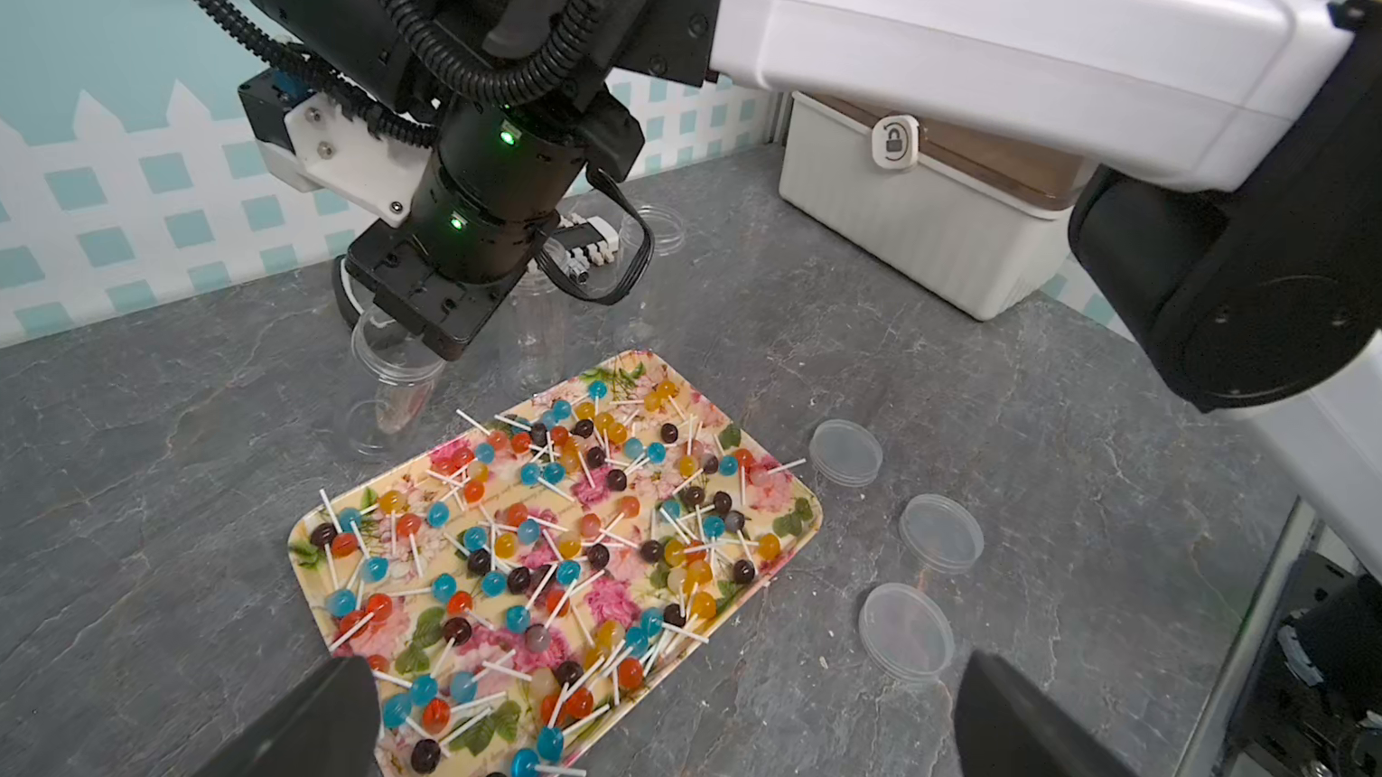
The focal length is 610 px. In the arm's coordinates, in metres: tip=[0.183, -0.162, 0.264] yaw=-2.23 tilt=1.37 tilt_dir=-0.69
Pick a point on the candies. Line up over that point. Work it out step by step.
Candies: at (520, 581)
Where the gripper would land: below the picture
Offset right in the picture ≈ -0.058 m
Offset up in the picture ≈ 0.161 m
Picture right, in the arm's axes = (cos(yaw), sin(yaw)) = (cos(-2.23), sin(-2.23)) = (-0.612, -0.790)
Picture up, in the arm's axes = (-sin(yaw), cos(yaw)) = (0.790, -0.612)
Move = offset right · picture right + offset up · picture up = -0.058 · (-0.612, -0.790) + 0.161 · (0.790, -0.612) = (0.163, -0.053) m
Target = tip + move = (0.183, -0.162) + (0.163, -0.053) = (0.346, -0.215) m
Distance to move = √(0.163² + (-0.053)²) = 0.171 m
Lined up before moving (within 0.02 m)? 0.171 ≥ 0.02, so no
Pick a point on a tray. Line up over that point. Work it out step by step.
Tray: at (798, 515)
Where the gripper would land: below the picture
Offset right in the picture ≈ 0.125 m
Offset up in the picture ≈ 0.222 m
Picture right, in the arm's axes = (cos(yaw), sin(yaw)) = (cos(-2.23), sin(-2.23)) = (-0.612, -0.790)
Picture up, in the arm's axes = (-sin(yaw), cos(yaw)) = (0.790, -0.612)
Move = offset right · picture right + offset up · picture up = 0.125 · (-0.612, -0.790) + 0.222 · (0.790, -0.612) = (0.099, -0.235) m
Target = tip + move = (0.183, -0.162) + (0.099, -0.235) = (0.282, -0.397) m
Distance to move = √(0.099² + (-0.235)²) = 0.255 m
Lined up before moving (within 0.02 m)? 0.255 ≥ 0.02, so no
